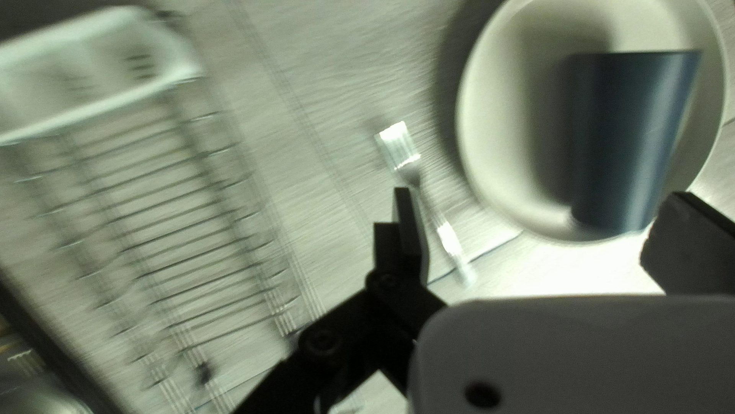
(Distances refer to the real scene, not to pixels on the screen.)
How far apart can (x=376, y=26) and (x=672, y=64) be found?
0.747 ft

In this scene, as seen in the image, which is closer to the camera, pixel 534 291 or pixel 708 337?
pixel 708 337

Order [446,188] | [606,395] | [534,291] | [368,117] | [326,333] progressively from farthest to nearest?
[534,291]
[446,188]
[368,117]
[326,333]
[606,395]

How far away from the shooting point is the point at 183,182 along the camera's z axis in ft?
1.145

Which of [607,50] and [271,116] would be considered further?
[607,50]

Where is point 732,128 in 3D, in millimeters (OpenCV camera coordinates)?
(368, -79, 411)

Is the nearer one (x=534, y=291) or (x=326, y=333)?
(x=326, y=333)

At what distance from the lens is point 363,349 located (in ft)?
0.330

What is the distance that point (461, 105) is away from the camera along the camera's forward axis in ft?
1.137

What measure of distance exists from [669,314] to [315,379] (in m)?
0.072

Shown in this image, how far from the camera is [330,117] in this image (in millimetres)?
354

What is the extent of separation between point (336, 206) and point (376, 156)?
0.058 meters

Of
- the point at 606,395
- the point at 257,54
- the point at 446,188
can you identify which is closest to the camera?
the point at 606,395

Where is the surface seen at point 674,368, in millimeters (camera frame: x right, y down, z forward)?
(51, 27, 67)

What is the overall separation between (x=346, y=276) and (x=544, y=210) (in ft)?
0.666

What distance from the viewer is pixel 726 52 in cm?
39.0

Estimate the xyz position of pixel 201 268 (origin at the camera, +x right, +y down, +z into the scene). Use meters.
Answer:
(-0.147, 0.055, 0.371)

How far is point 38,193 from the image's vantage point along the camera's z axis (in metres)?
0.337

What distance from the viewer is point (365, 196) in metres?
0.377

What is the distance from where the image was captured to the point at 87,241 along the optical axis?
35.2cm

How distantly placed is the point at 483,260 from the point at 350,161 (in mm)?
168

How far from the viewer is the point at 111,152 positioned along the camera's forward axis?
33.3 cm

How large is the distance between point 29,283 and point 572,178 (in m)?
0.497
